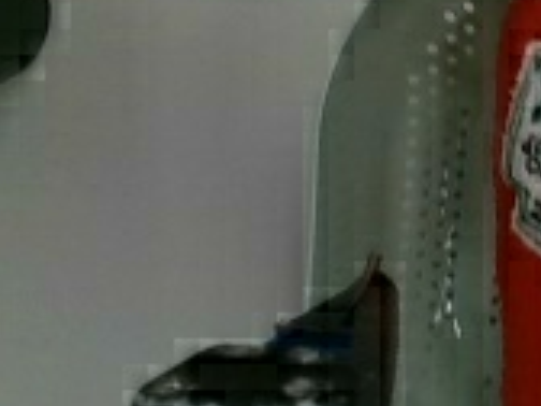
What distance is the point at (172,69) from the camera at? (Unit: cm) 35.4
I'd like the distance from the camera to the point at (207,281). (Unit: cm) 35.7
How much distance separates the camera from the point at (194,20)? (Unit: cm) 34.9
Under 65 centimetres from the camera, the point at (188,1)? True or false? true
Could you estimate how far the point at (201,14) is from the camera? (Unit: cm) 34.8
Camera-to-point at (49,246) range? (Unit: cm) 37.0
Looking at this photo, what's the depth of the point at (252,66)? (Unit: cm) 34.7
distance the point at (172,69) and the point at (201,14)
(Unit: cm) 2.2
